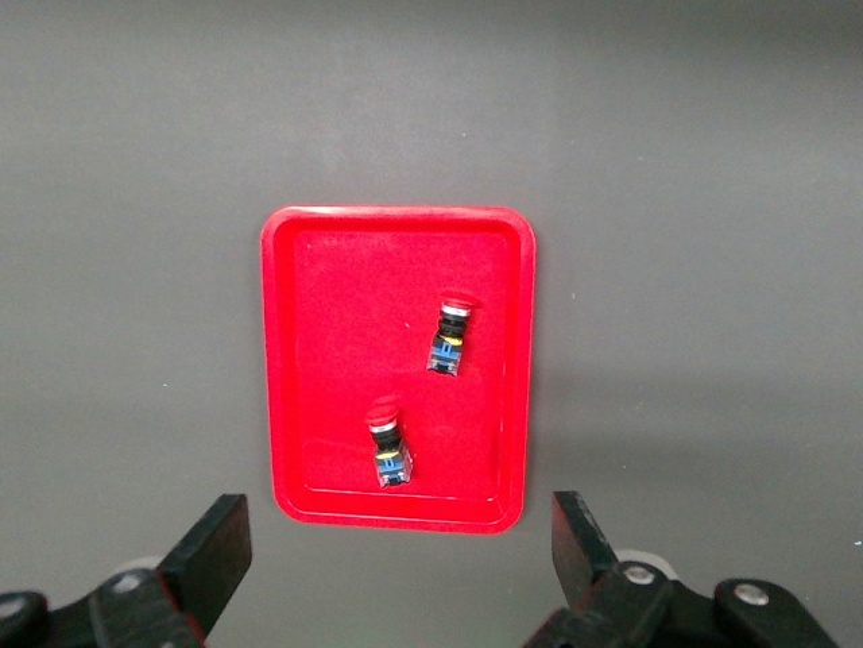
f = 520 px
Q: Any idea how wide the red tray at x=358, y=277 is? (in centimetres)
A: 26.7 centimetres.
